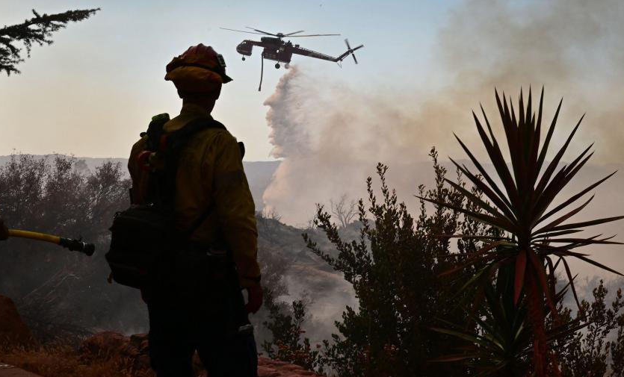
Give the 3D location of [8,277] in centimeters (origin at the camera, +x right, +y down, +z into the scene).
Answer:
(-1124, 330, 2839)

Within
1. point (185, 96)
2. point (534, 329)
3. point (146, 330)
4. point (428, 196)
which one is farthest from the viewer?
point (146, 330)

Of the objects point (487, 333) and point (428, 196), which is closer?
point (487, 333)

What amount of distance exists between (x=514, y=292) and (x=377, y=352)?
152 inches

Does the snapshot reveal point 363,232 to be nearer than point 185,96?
No

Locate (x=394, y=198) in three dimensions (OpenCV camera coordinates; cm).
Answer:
(104, 13, 993)

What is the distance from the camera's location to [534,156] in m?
5.63

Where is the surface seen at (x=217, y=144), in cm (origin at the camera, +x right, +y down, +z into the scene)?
(-44, -21, 361)

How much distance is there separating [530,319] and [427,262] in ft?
11.8

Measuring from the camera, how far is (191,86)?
12.4 ft

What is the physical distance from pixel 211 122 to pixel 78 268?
30437 mm

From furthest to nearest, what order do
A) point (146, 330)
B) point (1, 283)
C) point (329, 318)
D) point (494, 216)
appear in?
point (329, 318), point (146, 330), point (1, 283), point (494, 216)

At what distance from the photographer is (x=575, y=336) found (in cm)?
917

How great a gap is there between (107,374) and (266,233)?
180ft

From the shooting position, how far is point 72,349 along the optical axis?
8.33m

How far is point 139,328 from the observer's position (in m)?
34.3

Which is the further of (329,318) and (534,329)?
(329,318)

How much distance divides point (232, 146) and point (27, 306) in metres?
22.8

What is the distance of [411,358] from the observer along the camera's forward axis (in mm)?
8503

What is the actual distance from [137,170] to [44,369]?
136 inches

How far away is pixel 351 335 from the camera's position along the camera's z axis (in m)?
9.51

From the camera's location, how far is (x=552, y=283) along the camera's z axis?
6157mm

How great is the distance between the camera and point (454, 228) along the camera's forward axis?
29.9 feet
